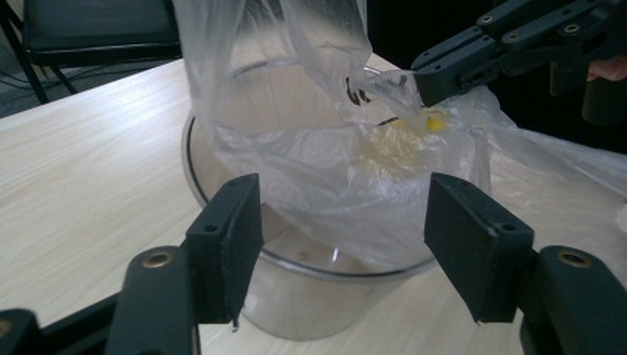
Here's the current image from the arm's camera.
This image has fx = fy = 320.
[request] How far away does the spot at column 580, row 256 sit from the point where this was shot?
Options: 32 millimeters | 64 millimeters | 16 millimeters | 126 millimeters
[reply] 64 millimeters
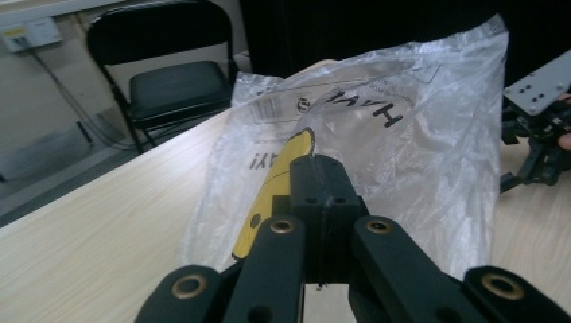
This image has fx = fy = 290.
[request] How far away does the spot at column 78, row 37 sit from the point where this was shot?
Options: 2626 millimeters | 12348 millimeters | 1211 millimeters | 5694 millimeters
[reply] 1211 millimeters
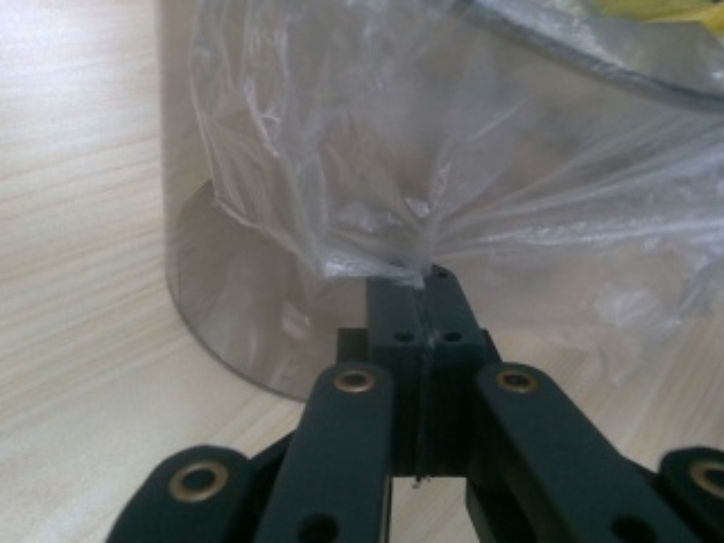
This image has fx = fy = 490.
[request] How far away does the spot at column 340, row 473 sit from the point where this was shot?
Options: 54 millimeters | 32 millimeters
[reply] 54 millimeters
